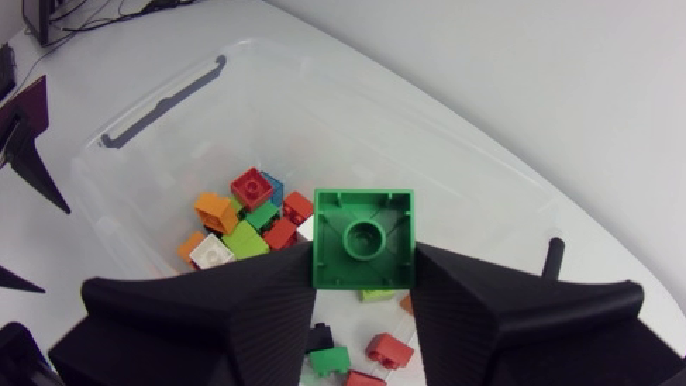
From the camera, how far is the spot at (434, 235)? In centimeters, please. 25.5 cm
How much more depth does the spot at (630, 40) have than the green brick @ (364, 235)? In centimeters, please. 12.3 cm
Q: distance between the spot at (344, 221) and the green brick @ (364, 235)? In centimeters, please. 0.8 cm
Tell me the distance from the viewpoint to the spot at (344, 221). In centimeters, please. 10.6 cm
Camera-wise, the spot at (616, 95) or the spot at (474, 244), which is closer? The spot at (474, 244)
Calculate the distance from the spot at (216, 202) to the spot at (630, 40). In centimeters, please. 48.5 cm
